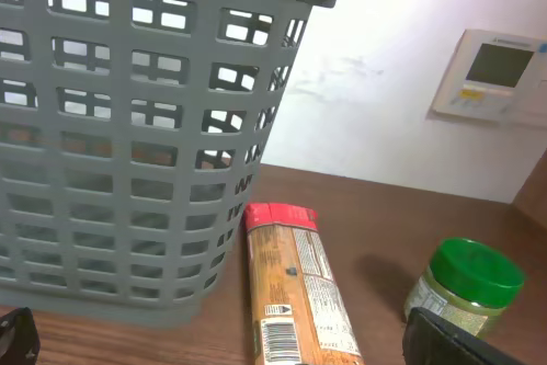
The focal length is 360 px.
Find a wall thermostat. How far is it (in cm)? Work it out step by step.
Location: (492, 72)
Edges: (448, 69), (536, 83)
Size in the image = √((536 - 448)² + (83 - 69)²) = 89 px
Real size ≈ 14.0 cm
Distance from the camera = focal length · real size / size in the image = 360 · 14.0 / 89 = 56.6 cm
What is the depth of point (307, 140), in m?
0.607
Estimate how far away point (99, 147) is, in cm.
19.3
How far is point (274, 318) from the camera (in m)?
0.291
